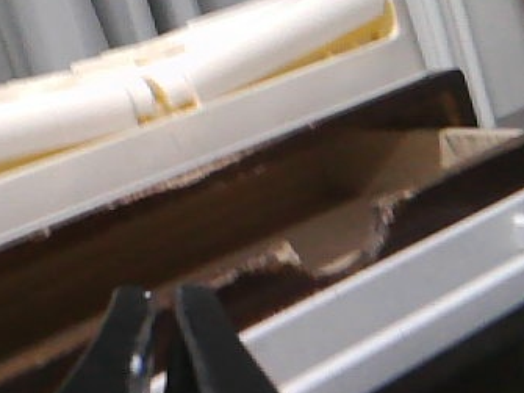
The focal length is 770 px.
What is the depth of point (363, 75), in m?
0.415
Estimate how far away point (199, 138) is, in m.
0.374
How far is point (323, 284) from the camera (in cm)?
27.9
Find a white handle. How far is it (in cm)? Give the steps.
Location: (515, 262)
Endpoints: (392, 255), (442, 351)
Apparent size = sqrt((442 - 392)^2 + (351 - 255)^2) = 108 px
Real size ≈ 3.9 cm
Depth = focal length * real size / apparent size = 770 * 3.9 / 108 = 27.8 cm
